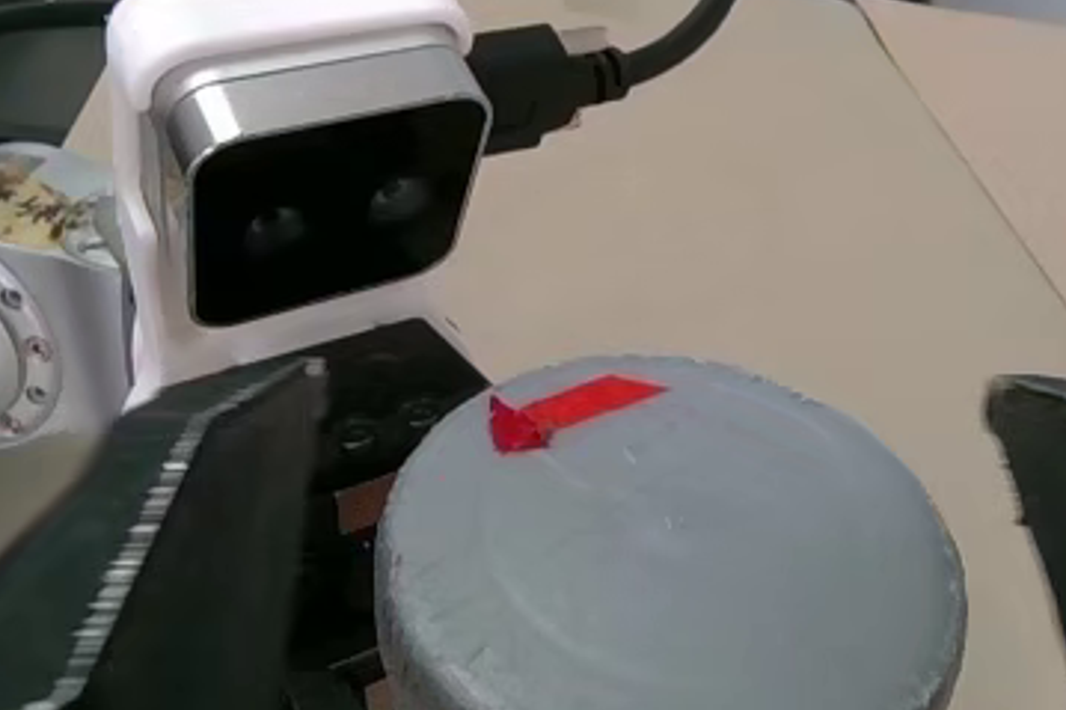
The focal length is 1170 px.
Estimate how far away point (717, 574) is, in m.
0.095
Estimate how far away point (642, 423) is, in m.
0.108
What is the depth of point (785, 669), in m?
0.088
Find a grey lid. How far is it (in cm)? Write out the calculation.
Pixel: (666, 545)
Opposite edges: (381, 611), (963, 611)
Apparent size = 963 - 381 = 582 px
Actual size ≈ 4.8 cm
Depth = focal length · actual size / apparent size = 1170 · 4.8 / 582 = 9.6 cm
